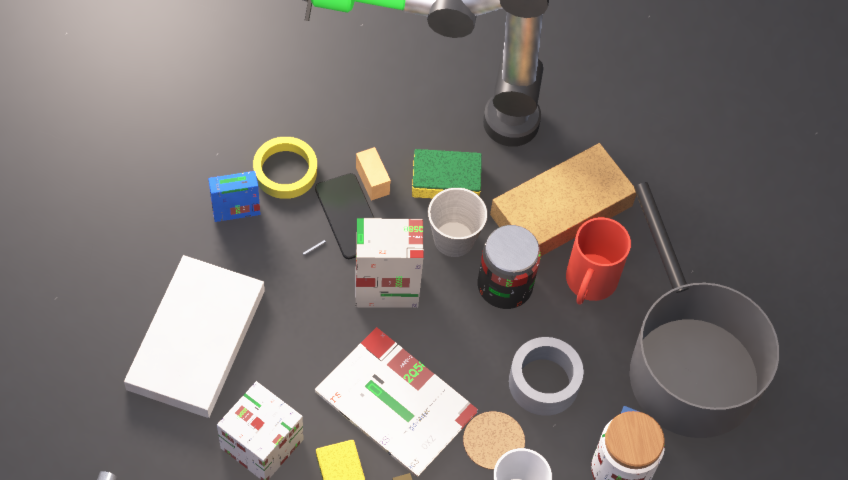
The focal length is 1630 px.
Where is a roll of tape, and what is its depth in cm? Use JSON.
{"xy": [556, 355], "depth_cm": 240.9}
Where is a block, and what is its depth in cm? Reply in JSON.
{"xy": [373, 173], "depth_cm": 252.0}
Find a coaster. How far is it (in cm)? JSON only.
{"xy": [492, 438], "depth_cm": 236.2}
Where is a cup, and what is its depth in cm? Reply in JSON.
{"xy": [456, 220], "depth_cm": 252.7}
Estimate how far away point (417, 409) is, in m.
2.371
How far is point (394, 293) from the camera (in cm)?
241.7
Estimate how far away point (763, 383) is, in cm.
237.8
